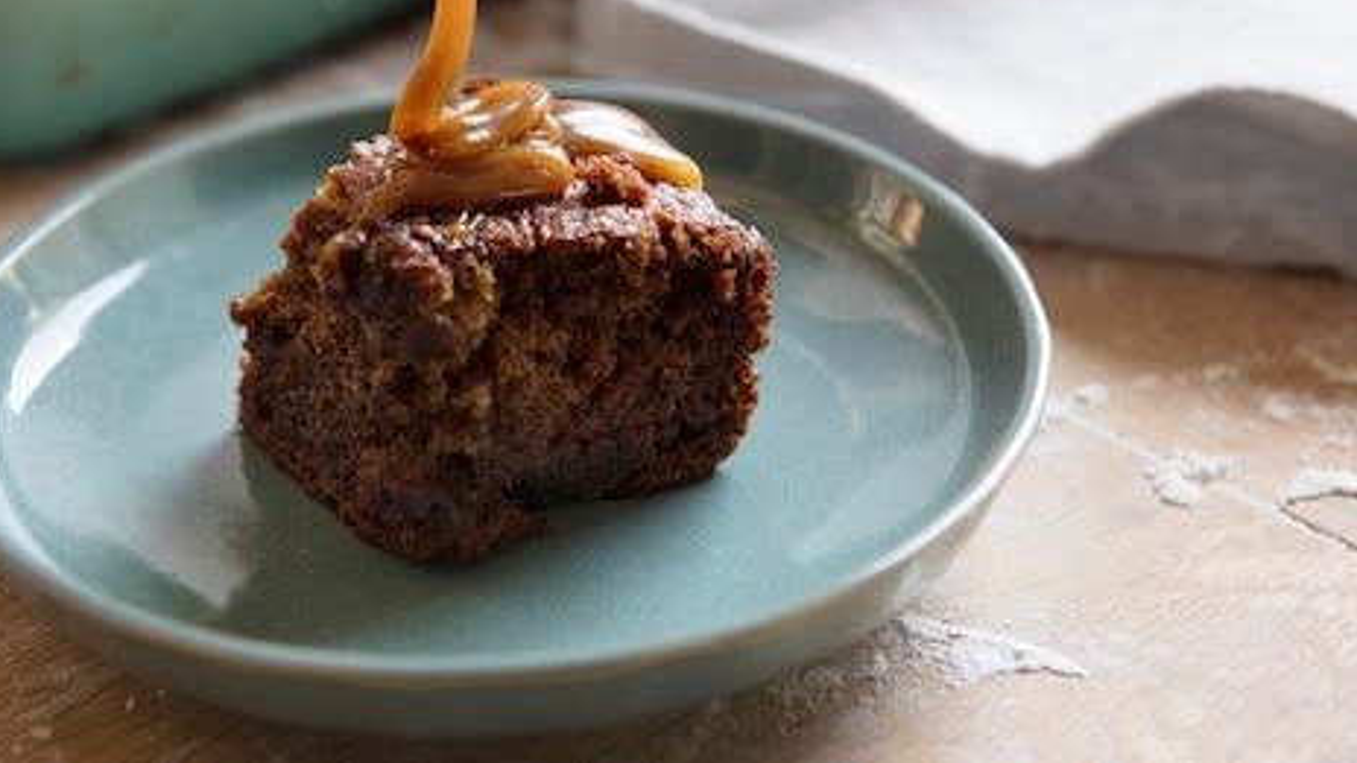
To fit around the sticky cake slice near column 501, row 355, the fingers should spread eighty-one millimetres.
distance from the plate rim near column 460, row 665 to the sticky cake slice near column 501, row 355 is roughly sixty-five millimetres
